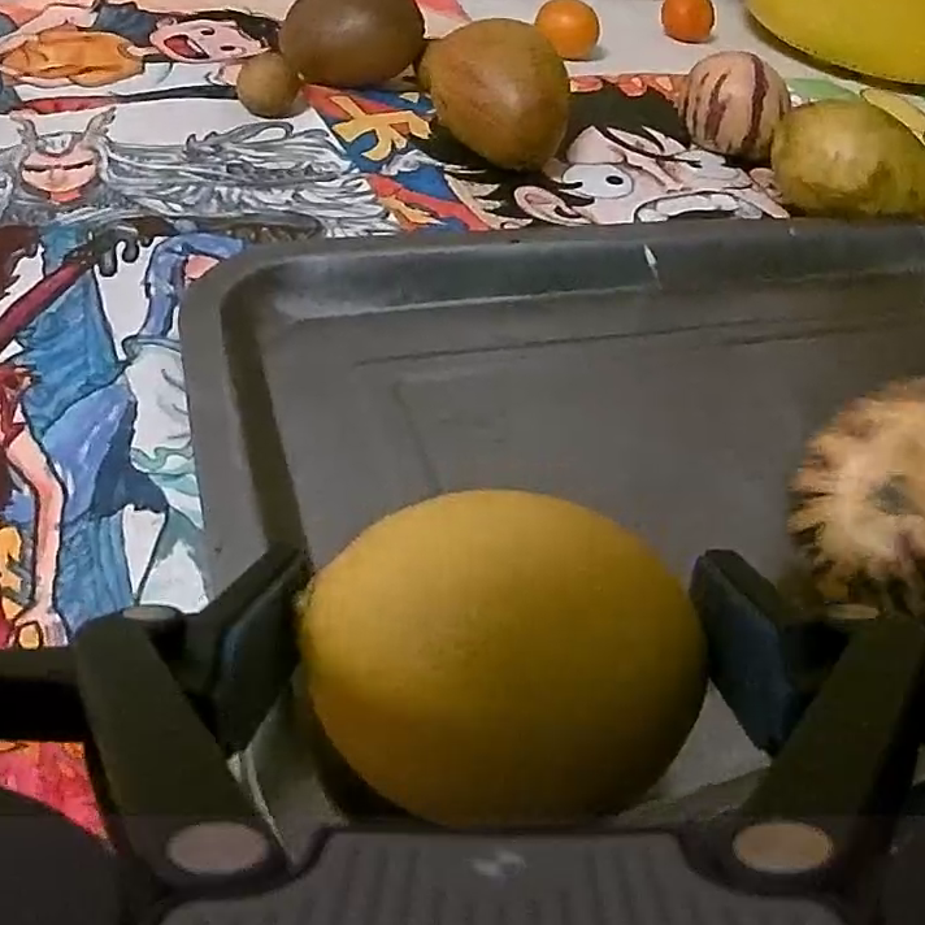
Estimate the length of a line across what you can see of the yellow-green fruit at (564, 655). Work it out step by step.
Physical size ≈ 5.9 cm
Endpoints: (303, 662), (705, 652)
Size in the image = √((705 − 303)² + (662 − 652)²) = 402 px
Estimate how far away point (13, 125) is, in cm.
35.5
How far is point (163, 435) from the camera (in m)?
0.23
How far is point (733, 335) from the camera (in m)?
0.30
